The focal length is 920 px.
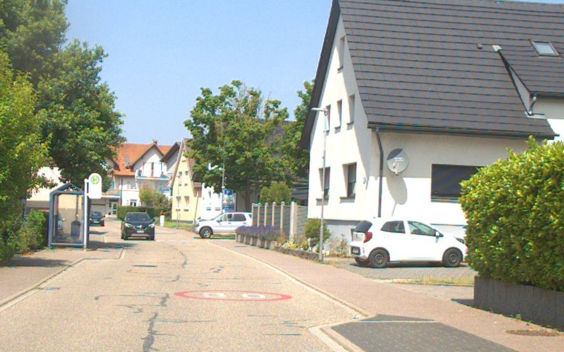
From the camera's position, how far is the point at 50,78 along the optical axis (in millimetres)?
37401

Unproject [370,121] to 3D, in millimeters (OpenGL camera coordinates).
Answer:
(2904, 1708, -30915)

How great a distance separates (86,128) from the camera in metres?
37.7

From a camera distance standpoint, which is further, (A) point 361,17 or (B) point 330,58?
(B) point 330,58

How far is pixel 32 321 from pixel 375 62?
72.4 ft

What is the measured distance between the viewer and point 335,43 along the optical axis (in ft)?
122

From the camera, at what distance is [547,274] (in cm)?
1422

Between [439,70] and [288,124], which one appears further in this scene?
[288,124]

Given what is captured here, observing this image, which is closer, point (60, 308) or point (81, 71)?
point (60, 308)

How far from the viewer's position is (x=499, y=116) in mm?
32468

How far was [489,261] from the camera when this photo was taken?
16164 mm

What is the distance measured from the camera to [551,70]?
113 ft

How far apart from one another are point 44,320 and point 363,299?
22.6 ft

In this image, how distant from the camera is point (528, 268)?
48.9ft

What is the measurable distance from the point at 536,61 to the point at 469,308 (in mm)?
20433

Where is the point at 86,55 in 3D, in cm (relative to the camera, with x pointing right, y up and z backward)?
(-865, 509, -4049)

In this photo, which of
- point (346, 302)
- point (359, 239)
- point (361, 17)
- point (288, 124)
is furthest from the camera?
point (288, 124)

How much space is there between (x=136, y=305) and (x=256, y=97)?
53.3 metres

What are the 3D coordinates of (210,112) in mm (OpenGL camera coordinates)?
(-5136, 4369, -66543)

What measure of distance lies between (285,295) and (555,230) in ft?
21.8

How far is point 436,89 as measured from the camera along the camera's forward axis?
1299 inches

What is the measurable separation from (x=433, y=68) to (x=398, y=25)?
2.41m

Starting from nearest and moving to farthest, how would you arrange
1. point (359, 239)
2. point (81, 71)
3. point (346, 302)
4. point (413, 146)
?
point (346, 302), point (359, 239), point (413, 146), point (81, 71)
